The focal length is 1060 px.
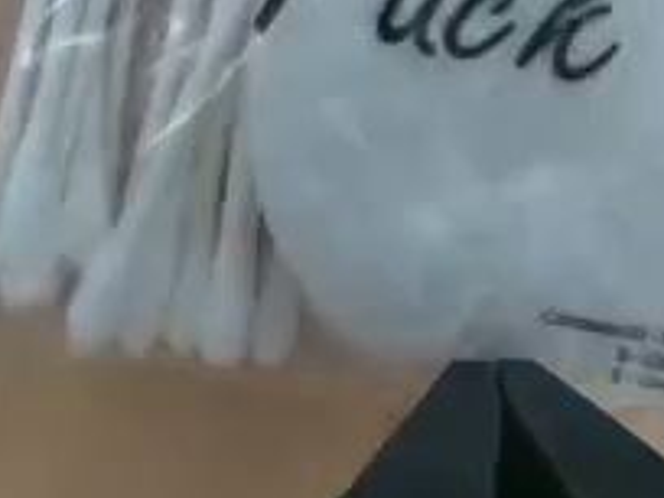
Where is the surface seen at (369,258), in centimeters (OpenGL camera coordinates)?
(0.4, -0.1, -10.1)

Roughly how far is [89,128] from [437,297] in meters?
0.037

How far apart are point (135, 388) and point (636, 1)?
67mm

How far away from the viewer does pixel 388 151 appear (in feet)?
0.327

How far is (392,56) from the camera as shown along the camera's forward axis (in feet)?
0.323

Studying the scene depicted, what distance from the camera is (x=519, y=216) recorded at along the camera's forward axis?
101 mm

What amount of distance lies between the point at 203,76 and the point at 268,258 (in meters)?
0.018

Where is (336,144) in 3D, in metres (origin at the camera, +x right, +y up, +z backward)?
(0.001, 0.010, -0.099)

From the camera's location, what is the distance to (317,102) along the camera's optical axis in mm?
99

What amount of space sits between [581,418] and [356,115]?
0.034 meters

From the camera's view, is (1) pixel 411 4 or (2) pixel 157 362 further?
(2) pixel 157 362

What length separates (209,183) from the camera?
10.0 centimetres

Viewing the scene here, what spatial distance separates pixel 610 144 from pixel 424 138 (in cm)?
1.8

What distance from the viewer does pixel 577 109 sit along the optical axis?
0.101m

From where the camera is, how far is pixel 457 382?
0.321ft

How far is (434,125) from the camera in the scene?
100mm

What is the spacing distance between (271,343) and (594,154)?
0.036 meters

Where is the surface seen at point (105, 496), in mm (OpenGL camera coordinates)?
(-25, -27, -119)

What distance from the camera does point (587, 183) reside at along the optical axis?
0.102m
